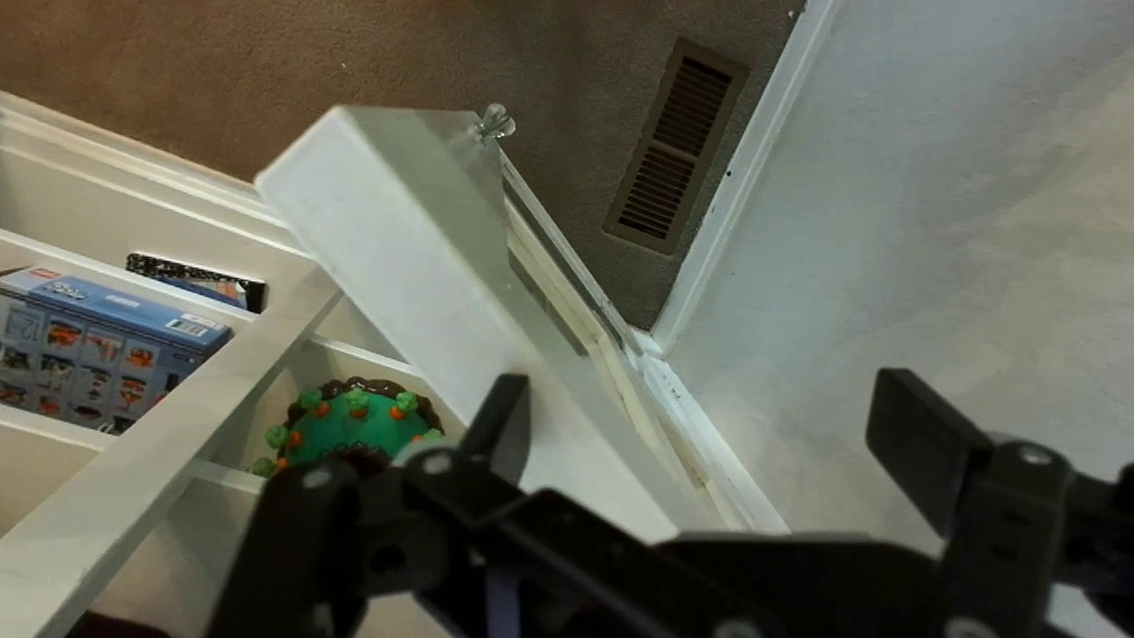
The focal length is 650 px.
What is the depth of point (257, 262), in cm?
98.5
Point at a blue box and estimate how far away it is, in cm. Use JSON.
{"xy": [104, 348], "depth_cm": 63.5}
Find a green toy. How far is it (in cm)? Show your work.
Location: (356, 417)
Edges: (269, 429), (438, 417)
Apparent size = √((438 − 269)² + (429 − 417)²) = 169 px
Actual size ≈ 17.6 cm
Depth = focal length × actual size / apparent size = 650 × 17.6 / 169 = 67.7 cm
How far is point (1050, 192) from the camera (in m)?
0.53
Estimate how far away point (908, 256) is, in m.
0.67
